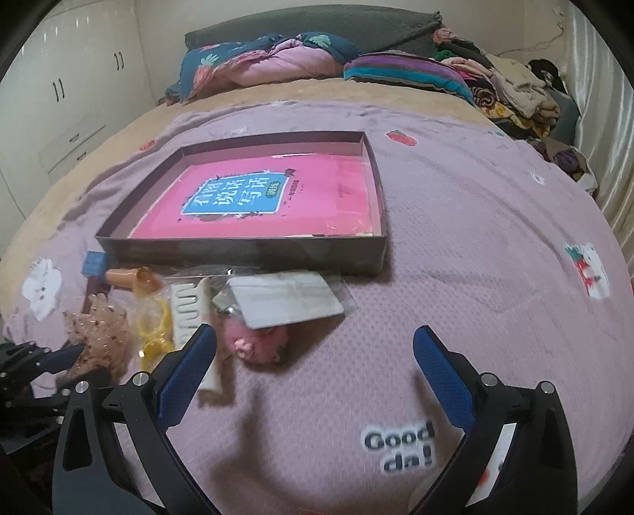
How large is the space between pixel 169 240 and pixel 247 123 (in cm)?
39.2

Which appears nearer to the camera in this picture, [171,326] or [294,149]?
[171,326]

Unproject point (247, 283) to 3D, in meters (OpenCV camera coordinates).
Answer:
(-0.041, 0.014, 0.141)

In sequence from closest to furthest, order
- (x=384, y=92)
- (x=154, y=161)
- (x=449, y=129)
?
(x=154, y=161)
(x=449, y=129)
(x=384, y=92)

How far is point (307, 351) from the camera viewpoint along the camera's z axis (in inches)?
5.95

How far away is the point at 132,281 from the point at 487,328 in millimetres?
304

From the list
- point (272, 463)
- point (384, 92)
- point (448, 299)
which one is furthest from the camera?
point (384, 92)

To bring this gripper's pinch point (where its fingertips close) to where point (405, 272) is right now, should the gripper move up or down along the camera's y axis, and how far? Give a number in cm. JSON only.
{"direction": "up", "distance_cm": 2.7}

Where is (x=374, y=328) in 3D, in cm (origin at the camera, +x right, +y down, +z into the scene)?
(4.0, 4.6, 15.8)

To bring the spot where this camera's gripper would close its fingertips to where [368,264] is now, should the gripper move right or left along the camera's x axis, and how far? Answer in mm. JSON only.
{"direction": "right", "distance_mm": 39}

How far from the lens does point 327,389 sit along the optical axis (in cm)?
13.5

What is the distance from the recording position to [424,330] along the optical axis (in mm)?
103

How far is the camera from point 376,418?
0.12 metres

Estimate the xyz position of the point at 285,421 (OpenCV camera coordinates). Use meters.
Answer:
(-0.018, 0.097, 0.122)

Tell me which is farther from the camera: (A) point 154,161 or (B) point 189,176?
(A) point 154,161

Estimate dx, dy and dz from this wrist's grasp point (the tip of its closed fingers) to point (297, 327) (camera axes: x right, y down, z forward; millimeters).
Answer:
(-14, 9, 34)

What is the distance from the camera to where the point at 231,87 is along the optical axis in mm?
1025

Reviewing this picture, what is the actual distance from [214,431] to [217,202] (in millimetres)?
237

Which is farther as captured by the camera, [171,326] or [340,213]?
[340,213]

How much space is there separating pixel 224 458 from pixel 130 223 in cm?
29.0

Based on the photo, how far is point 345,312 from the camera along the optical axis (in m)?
0.17

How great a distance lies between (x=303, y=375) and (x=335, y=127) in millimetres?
413

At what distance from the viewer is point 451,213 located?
0.23m

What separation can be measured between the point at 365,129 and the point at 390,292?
0.34 m

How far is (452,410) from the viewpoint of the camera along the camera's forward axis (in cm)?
6.7

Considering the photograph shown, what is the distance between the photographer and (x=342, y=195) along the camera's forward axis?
259 mm

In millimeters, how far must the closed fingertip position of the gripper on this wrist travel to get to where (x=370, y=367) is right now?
48
